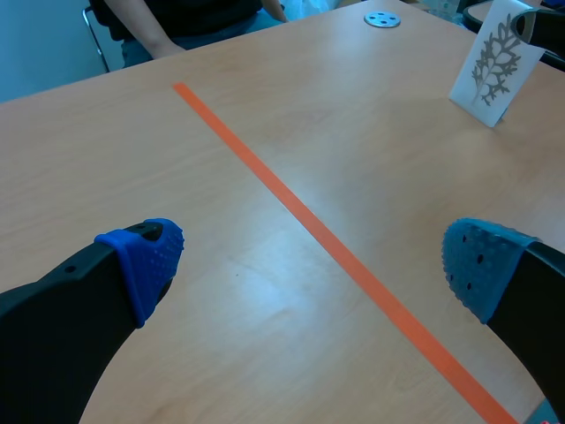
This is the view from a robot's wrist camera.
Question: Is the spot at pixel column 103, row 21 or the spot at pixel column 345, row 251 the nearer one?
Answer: The spot at pixel column 345, row 251.

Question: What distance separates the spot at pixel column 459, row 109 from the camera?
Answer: 0.537 m.

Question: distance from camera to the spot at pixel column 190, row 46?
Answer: 0.873 m.

